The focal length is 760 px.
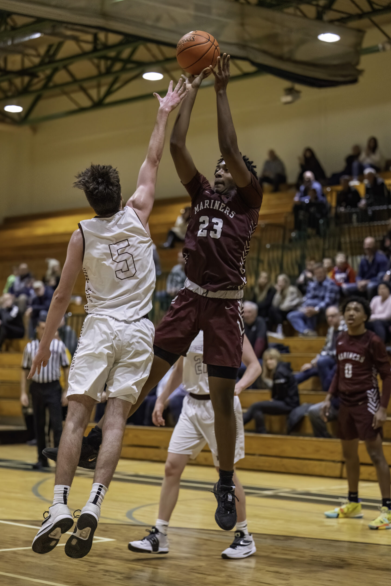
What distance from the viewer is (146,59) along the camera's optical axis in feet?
63.6

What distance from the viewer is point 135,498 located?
735cm

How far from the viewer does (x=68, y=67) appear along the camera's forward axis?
2045 centimetres

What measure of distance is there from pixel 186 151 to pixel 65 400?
13.7 ft

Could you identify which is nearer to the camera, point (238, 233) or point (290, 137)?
point (238, 233)

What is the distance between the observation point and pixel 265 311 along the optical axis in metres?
12.3

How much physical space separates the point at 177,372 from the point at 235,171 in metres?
1.80

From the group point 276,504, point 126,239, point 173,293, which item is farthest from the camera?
point 173,293

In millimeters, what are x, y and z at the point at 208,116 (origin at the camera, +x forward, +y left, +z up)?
(19650, -338, 4580)

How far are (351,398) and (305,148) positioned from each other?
11480 millimetres

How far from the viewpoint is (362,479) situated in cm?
867

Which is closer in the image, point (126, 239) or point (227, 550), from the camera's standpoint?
point (126, 239)

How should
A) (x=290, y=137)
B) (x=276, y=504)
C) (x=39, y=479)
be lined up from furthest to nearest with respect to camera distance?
(x=290, y=137) > (x=39, y=479) > (x=276, y=504)

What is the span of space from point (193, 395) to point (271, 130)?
14.2 metres

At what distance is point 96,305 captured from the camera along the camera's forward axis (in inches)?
155

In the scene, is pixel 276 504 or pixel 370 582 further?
pixel 276 504

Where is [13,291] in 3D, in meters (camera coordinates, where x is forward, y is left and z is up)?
(16.21, 3.90, 0.03)

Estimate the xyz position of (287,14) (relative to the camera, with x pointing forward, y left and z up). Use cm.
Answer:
(1084, -131, 400)

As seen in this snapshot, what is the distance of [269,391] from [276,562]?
5.53 metres

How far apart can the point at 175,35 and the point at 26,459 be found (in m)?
5.98

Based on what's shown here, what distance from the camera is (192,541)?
5.38 meters

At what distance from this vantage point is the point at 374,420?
6.32 m

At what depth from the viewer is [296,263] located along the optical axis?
14.0 meters
